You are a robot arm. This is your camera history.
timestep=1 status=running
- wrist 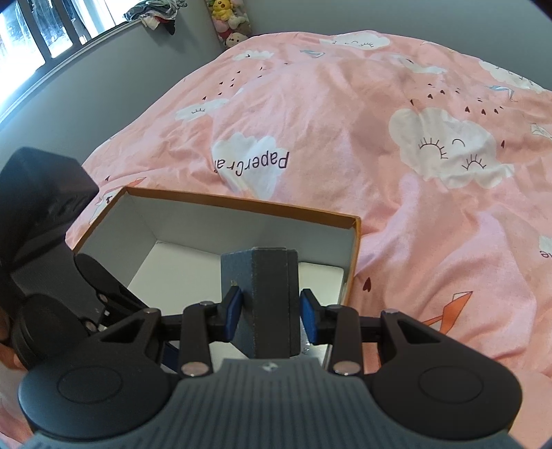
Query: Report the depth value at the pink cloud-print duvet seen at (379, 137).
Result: 33 cm or so.
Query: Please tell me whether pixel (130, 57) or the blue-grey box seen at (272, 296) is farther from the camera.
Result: pixel (130, 57)
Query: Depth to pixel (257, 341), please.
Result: Close to 12 cm.
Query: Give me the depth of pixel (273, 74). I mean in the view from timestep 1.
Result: Roughly 44 cm.
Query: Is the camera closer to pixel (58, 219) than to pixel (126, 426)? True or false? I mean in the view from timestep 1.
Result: False
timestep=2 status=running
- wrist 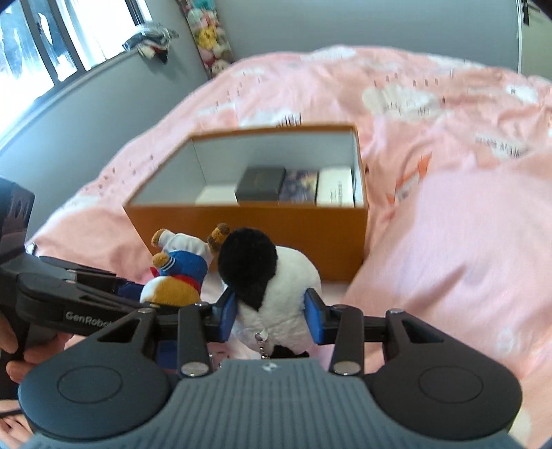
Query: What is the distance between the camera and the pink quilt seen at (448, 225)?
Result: I'd say 18 cm.
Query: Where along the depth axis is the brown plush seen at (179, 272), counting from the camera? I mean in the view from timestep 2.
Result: That's 21 cm.
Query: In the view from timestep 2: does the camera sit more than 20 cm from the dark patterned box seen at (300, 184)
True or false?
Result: True
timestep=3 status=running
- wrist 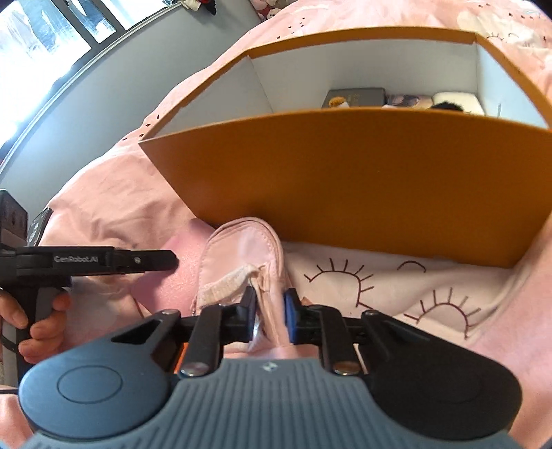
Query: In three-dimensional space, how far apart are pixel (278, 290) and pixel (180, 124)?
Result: Straight line: 18 cm.
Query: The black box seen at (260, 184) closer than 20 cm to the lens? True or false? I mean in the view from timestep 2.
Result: False
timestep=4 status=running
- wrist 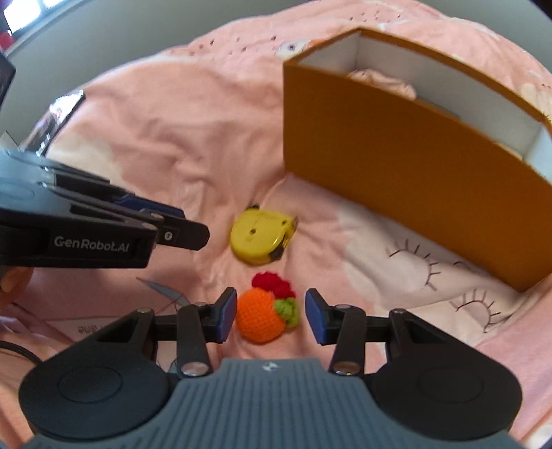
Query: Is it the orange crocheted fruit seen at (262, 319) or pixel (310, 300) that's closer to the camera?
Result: I'd say pixel (310, 300).
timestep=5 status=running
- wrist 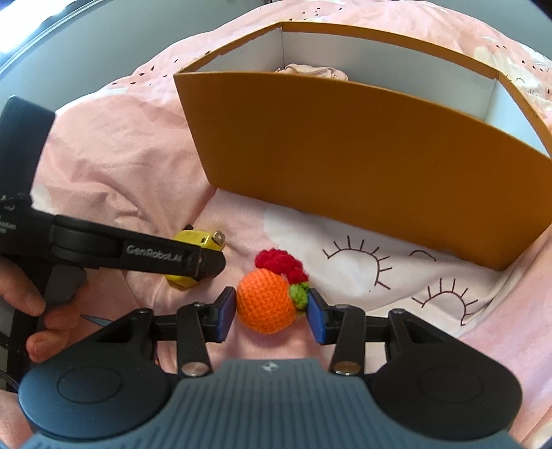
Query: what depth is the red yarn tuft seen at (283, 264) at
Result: 14 cm, roughly.
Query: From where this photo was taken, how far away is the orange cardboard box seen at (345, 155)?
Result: Approximately 16 cm.
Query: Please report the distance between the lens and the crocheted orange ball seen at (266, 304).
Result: I'd say 13 cm.
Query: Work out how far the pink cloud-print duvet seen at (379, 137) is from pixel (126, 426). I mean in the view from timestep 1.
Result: Around 39 cm.
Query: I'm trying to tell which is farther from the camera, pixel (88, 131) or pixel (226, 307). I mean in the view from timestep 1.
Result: Probably pixel (88, 131).
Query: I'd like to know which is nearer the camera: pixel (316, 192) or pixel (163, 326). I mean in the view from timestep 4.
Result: Pixel (163, 326) is nearer.
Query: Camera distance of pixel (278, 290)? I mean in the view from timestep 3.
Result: Roughly 13 cm from the viewpoint.
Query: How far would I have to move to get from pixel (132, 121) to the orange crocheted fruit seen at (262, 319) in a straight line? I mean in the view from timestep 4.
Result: Roughly 23 cm.
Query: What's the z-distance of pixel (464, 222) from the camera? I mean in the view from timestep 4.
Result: It's about 17 cm away.
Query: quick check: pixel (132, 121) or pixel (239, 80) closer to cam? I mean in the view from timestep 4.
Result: Pixel (132, 121) is in front.
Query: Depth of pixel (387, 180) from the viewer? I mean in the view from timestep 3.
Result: About 13 cm from the camera.
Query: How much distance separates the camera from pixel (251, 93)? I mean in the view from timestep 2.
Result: The camera is 62 cm from pixel (251, 93).
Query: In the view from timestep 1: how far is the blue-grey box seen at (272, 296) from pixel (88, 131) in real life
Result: Roughly 152 cm in a straight line.
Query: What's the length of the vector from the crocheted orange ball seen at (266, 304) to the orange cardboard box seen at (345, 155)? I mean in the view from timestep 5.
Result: I'd say 10 cm.
